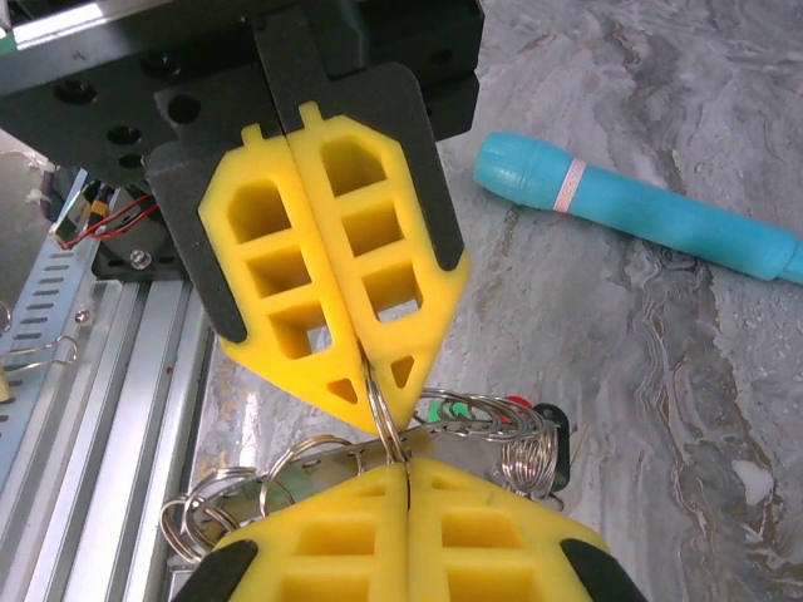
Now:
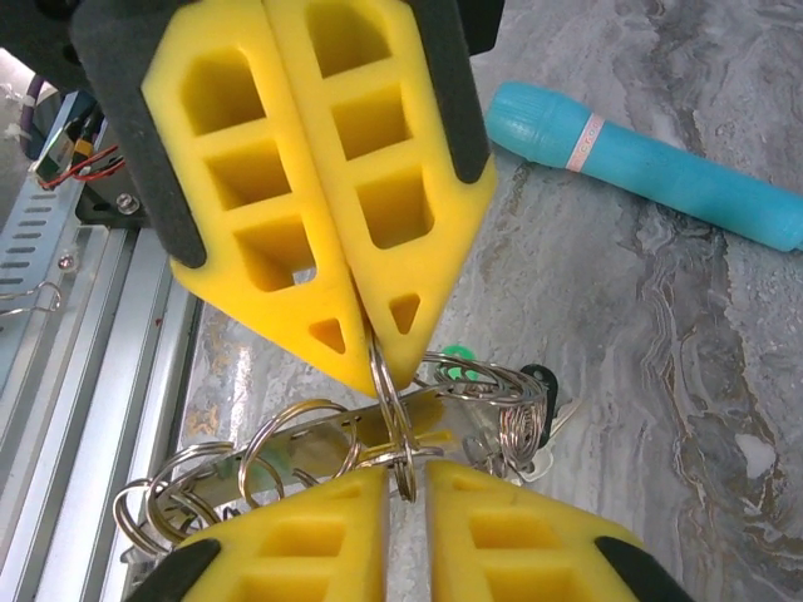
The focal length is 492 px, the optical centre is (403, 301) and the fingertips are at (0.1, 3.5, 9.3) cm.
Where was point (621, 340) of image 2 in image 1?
[615, 372]
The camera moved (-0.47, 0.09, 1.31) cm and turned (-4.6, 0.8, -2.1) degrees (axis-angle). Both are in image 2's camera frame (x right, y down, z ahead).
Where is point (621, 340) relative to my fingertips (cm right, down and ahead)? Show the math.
Same point in image 1: (615, 372)
Lens distortion: small
Without the rotation = (615, 372) rotated by (4.6, -0.8, 2.1) degrees = (603, 339)
Shift in x = 603 − 621 = -18 px
Pixels from centre = 603 − 403 = 200 px
Depth = (focal length × move right − pixels from centre × move ahead) ÷ shift = (492 × (-0.47) − 200 × 1.31) ÷ (-18) = (-231.24 − 262) ÷ (-18) = -493.24 ÷ (-18) = 27.4 cm
Right of the camera ≈ 12.3 cm
Down from the camera ≈ 2.2 cm
From the fingertips = (right, down, depth) − fingertips = (12.3, 2.2, 27.4) − (0.1, 3.5, 9.3) = (12.2, -1.3, 18.1) cm
Between the fingers? no
